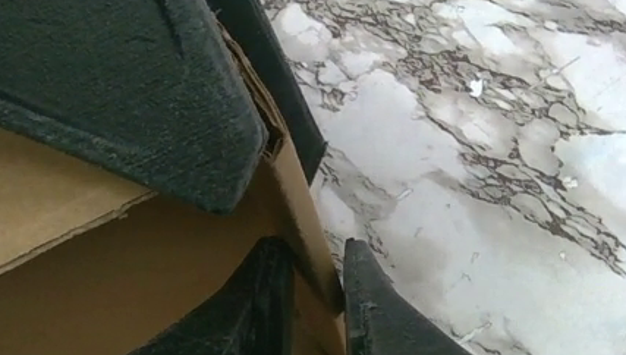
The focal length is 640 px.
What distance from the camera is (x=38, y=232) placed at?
8.8 centimetres

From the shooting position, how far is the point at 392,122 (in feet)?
0.829

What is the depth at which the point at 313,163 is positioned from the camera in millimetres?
147

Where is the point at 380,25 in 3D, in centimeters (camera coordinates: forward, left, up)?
(28.2, -3.0, 6.8)

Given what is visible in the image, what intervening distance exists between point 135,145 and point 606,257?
0.579ft

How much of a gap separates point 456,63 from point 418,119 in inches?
1.29

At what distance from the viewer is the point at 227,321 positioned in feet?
0.306

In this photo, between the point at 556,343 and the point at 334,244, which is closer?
the point at 556,343

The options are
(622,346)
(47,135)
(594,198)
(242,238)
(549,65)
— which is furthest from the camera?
(549,65)

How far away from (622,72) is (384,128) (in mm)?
97

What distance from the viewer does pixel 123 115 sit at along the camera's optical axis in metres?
0.082

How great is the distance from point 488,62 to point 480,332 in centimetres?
11.6

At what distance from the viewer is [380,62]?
271mm

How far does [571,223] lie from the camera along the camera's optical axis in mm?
216

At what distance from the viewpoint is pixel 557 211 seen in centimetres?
21.9

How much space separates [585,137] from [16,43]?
0.207 metres

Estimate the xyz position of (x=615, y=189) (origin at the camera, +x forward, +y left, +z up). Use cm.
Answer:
(22.0, -10.7, -0.4)

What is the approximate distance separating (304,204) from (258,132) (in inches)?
1.96

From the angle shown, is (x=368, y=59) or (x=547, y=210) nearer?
(x=547, y=210)

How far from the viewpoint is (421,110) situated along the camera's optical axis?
0.831 feet

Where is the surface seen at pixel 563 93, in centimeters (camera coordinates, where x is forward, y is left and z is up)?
(24.7, -9.9, 3.3)

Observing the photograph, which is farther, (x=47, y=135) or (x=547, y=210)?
(x=547, y=210)

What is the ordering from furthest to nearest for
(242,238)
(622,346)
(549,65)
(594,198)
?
(549,65)
(594,198)
(622,346)
(242,238)
